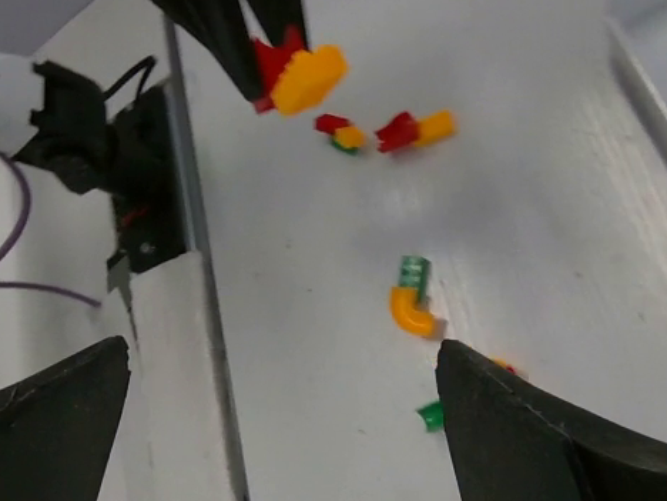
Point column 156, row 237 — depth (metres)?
0.545 metres, roughly.
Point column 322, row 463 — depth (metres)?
0.406 metres, roughly.
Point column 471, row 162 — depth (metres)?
0.408 metres, roughly.
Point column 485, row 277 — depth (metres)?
0.382 metres, roughly.
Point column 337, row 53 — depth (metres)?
0.180 metres, roughly.
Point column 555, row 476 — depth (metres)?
0.079 metres, roughly.
